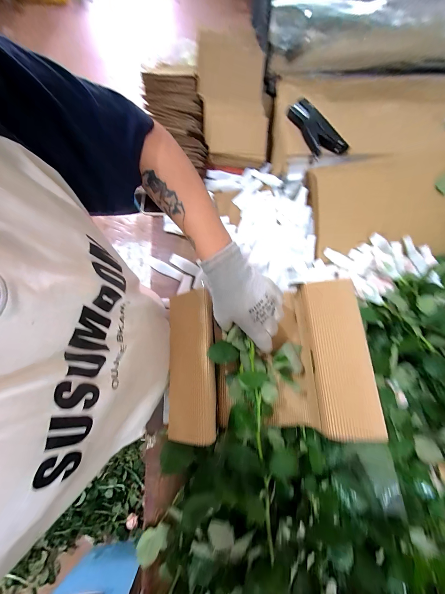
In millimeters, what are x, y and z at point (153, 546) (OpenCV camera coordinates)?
(-119, 430, 411)

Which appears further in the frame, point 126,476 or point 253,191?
point 126,476

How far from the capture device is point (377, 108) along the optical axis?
55.9cm

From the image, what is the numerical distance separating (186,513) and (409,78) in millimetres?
939

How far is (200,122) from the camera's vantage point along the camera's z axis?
0.581 m

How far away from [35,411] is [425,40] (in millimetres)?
957

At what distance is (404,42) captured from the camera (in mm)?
523

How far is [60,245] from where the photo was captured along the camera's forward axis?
188 mm

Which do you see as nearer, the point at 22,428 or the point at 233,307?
the point at 22,428

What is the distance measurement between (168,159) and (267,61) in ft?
1.570

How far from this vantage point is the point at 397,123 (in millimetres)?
605

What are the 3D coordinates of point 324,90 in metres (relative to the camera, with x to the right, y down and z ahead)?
(0.247, -0.499, 0.554)

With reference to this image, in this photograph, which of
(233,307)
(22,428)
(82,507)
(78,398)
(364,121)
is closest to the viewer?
(22,428)

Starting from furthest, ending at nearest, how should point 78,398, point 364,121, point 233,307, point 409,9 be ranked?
1. point 364,121
2. point 409,9
3. point 233,307
4. point 78,398

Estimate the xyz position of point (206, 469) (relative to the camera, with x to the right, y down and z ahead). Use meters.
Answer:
(-0.022, 0.235, 0.324)

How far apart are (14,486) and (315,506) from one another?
37.3 centimetres

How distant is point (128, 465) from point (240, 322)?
1257mm

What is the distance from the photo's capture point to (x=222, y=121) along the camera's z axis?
2.312ft

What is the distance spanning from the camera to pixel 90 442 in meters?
0.215

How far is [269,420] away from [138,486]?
118.2cm

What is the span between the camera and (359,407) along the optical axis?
31.2cm

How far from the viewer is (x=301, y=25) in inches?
18.86

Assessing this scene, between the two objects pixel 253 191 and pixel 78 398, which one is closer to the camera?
pixel 78 398
